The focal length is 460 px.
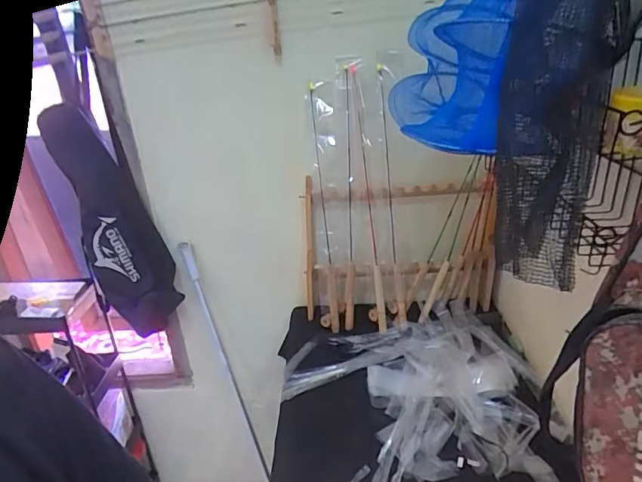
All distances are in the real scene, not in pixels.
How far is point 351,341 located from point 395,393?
191 mm

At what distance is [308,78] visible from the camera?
3.527ft

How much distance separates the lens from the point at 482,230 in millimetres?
1135

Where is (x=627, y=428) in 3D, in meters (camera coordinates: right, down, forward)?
(0.275, 0.169, 0.415)

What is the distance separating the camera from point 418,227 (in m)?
1.195

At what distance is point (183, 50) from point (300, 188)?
396 millimetres

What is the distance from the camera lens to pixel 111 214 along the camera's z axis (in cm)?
108.9

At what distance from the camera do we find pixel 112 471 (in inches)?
13.52

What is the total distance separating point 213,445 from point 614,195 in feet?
4.630

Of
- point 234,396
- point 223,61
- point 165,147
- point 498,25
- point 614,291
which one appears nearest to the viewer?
point 614,291

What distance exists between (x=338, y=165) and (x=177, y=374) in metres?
0.813

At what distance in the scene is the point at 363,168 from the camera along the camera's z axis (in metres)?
1.082

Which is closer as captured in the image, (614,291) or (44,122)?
(614,291)

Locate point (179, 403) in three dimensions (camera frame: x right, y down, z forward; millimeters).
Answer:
(-473, 543, 1541)

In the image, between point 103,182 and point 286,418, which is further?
point 103,182

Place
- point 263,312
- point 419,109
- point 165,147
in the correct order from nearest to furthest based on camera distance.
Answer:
1. point 419,109
2. point 165,147
3. point 263,312

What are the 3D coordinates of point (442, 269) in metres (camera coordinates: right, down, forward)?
(0.295, 0.069, 1.123)

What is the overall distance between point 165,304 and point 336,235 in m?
0.463

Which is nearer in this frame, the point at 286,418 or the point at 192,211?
the point at 286,418

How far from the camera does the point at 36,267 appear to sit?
1348 mm

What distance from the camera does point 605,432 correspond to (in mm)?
433

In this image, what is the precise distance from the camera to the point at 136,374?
1373 mm

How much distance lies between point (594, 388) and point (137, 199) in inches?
39.41
